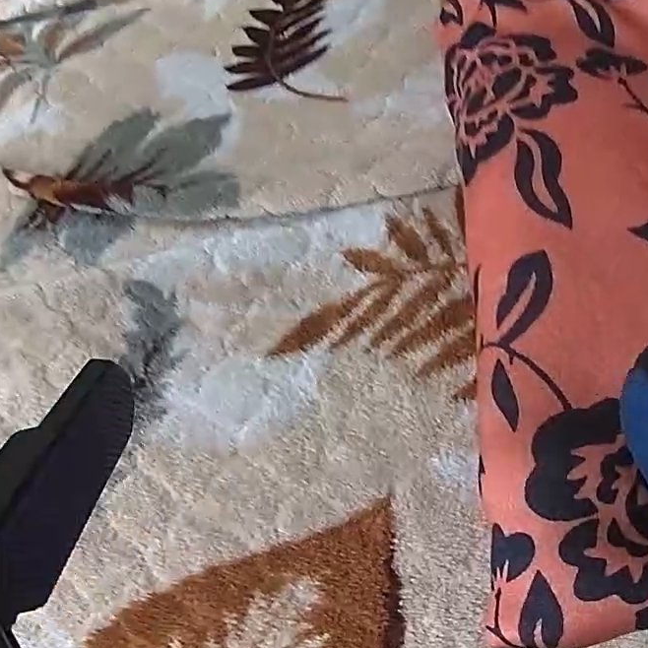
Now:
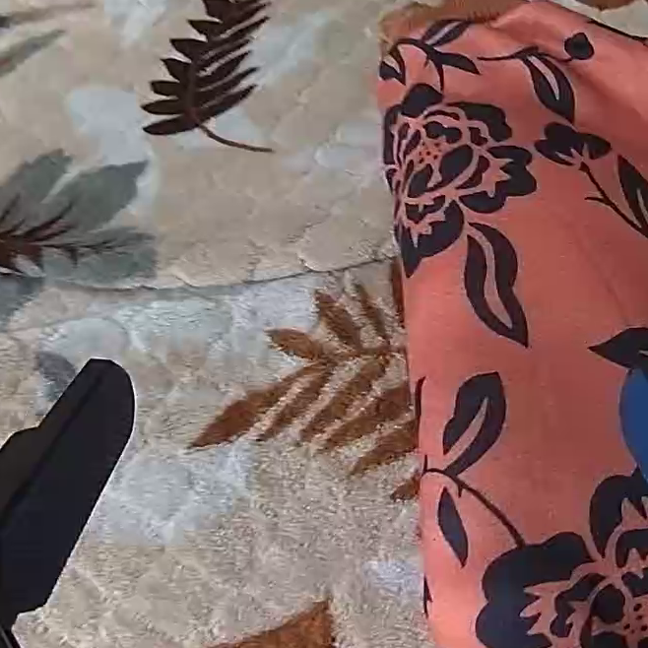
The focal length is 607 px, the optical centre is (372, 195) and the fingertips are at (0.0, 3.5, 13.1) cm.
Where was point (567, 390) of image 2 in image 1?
[609, 266]
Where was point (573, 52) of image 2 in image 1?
out of view
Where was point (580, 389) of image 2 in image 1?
[621, 266]
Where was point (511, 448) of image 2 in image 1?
[558, 319]
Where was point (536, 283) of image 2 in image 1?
[578, 175]
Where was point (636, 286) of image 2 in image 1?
out of view
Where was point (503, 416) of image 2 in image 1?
[550, 289]
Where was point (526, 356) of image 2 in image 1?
[570, 236]
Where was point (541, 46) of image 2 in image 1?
out of view
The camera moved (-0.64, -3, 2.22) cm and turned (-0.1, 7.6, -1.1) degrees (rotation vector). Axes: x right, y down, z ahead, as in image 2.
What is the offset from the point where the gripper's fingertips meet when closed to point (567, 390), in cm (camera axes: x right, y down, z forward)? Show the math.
In image 1: (609, 266)
Lens distortion: too large to triangulate
Estimated depth ≈ 14.6 cm
Right of the camera ≈ 5.1 cm
Down from the camera ≈ 5.1 cm
Offset = (right, down, depth) - fingertips = (5.1, 5.1, 14.6) - (0.0, 3.5, 13.1) = (5.1, 1.6, 1.5) cm
Would the fingertips close on that exact spot? no
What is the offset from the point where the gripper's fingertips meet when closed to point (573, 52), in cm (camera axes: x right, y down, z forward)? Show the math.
In image 1: out of view, so can't triangulate
Estimated depth ≈ 22.6 cm
Right of the camera ≈ 8.0 cm
Down from the camera ≈ -5.6 cm
Offset = (right, down, depth) - fingertips = (8.0, -5.6, 22.6) - (0.0, 3.5, 13.1) = (8.0, -9.1, 9.5) cm
Would the fingertips close on that exact spot? no
